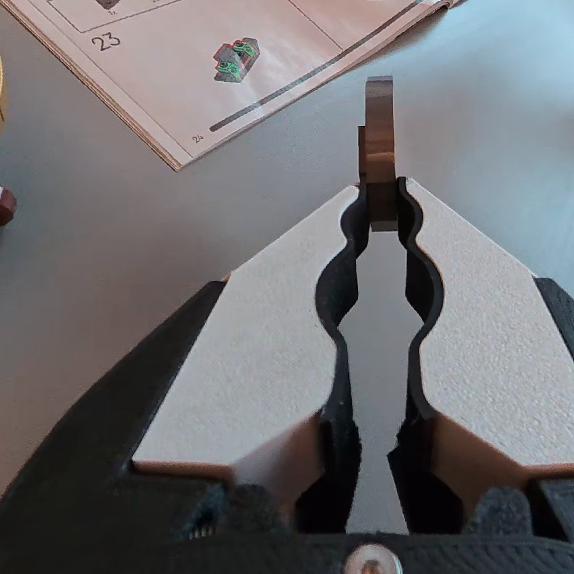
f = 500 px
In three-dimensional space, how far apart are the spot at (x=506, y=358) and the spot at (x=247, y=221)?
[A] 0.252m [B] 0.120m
[B] 0.120m
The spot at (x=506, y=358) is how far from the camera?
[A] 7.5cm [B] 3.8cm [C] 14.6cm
[A] 7.5cm
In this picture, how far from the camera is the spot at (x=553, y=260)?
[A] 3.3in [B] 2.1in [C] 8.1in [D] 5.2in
[C] 8.1in
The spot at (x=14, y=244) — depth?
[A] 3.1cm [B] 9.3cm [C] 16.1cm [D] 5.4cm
[C] 16.1cm
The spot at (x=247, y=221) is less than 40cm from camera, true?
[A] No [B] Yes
[B] Yes
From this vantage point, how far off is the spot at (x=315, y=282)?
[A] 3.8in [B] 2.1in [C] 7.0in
[A] 3.8in
